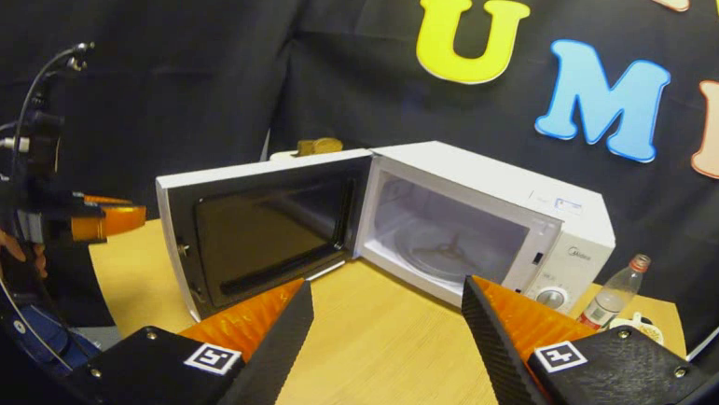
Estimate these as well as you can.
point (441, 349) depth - 39cm
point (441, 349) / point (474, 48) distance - 84cm
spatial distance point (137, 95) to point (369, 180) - 104cm
